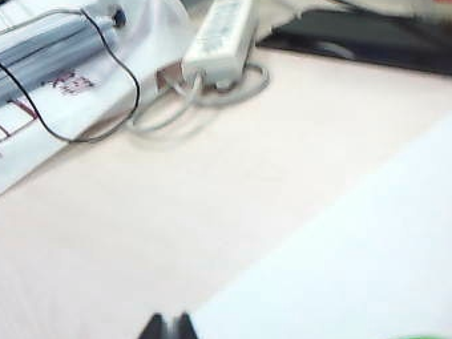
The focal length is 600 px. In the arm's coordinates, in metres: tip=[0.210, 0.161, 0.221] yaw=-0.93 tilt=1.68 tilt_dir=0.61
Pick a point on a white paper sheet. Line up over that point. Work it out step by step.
White paper sheet: pixel (414, 255)
Where the gripper would land: below the image
Offset right in the image ≈ 0.069 m
Offset up in the image ≈ 0.221 m
Image right, in the arm's axes = (cos(yaw), sin(yaw)) = (cos(-0.93), sin(-0.93)) = (0.598, -0.802)
Image up, in the arm's axes = (-sin(yaw), cos(yaw)) = (0.802, 0.598)
Move = offset right · image right + offset up · image up = 0.069 · (0.598, -0.802) + 0.221 · (0.802, 0.598) = (0.219, 0.077) m
New position = tip + move = (0.210, 0.161) + (0.219, 0.077) = (0.429, 0.238) m
Distance to move = √(0.219² + 0.077²) = 0.232 m
Lined up already (within 0.02 m)? 0.232 ≥ 0.02, so no
